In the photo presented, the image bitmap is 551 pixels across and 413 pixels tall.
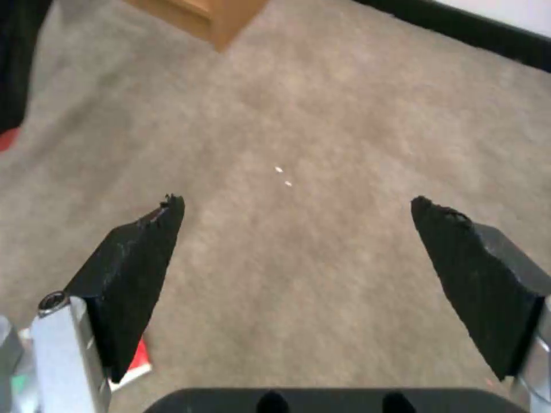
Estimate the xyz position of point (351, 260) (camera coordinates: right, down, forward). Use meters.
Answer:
(0.113, 0.059, 0.413)

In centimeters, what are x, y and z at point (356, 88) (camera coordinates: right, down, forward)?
(17.0, -18.8, 58.4)

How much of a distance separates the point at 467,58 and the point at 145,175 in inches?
27.91

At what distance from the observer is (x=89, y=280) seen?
0.075 m

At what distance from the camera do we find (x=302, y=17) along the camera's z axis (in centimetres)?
70.2

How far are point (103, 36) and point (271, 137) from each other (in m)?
0.479

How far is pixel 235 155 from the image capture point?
50.3 cm

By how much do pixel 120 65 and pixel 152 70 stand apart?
7.7 cm

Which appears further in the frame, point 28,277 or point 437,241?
point 28,277

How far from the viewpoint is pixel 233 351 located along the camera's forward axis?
358 mm

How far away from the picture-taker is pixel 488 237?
88 millimetres

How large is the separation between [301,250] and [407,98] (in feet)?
1.146

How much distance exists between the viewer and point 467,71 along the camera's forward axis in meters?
0.608

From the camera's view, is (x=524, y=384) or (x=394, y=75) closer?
(x=524, y=384)

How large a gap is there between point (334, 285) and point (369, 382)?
10.1 cm

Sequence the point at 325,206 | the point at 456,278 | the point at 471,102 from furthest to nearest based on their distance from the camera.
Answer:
the point at 471,102, the point at 325,206, the point at 456,278

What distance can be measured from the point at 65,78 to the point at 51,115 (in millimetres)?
85

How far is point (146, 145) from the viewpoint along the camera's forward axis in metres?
0.515

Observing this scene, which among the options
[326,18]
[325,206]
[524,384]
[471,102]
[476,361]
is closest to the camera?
[524,384]

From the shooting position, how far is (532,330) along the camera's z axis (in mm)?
72

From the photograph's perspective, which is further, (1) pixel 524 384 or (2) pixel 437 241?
(2) pixel 437 241

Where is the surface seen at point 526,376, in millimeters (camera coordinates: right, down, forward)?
(65, 33, 72)

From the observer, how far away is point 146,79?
599mm
